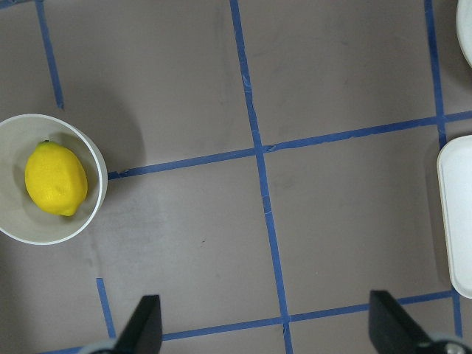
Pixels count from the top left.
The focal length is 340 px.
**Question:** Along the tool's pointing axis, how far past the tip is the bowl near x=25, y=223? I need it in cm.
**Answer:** The bowl near x=25, y=223 is 25.4 cm ahead.

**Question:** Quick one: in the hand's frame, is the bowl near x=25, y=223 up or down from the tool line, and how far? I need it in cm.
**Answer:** You'd move 2.7 cm down.

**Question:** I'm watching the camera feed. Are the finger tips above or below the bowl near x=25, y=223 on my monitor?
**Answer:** In the shot, the finger tips are below the bowl near x=25, y=223.

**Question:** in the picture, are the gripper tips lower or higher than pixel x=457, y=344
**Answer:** In the picture, the gripper tips appear higher than pixel x=457, y=344.

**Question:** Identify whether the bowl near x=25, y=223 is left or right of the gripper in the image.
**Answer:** Easy: left.

